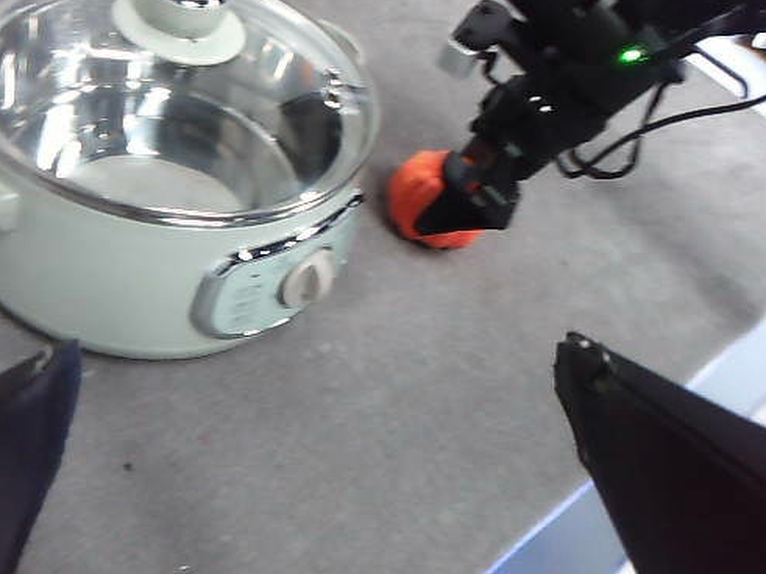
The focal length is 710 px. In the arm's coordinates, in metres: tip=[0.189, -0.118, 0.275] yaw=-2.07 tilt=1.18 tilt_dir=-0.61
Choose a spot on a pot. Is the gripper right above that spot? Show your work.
Pot: at (94, 279)
Going straight down, the gripper lands: below the picture
Gap right in the picture ≈ -0.070 m
Gap up in the picture ≈ 0.161 m
Picture right, in the arm's axes = (cos(yaw), sin(yaw)) = (cos(-2.07), sin(-2.07)) = (-0.479, -0.878)
Picture up, in the arm's axes = (-sin(yaw), cos(yaw)) = (0.878, -0.479)
Move = gap right × picture right + gap up × picture up = -0.070 × (-0.479, -0.878) + 0.161 × (0.878, -0.479) = (0.175, -0.016) m
New position = tip + move = (0.189, -0.118) + (0.175, -0.016) = (0.364, -0.134) m
Length of the move = √(0.175² + (-0.016)²) = 0.176 m
Lined up (within 0.02 m)? 0.176 ≥ 0.02, so no
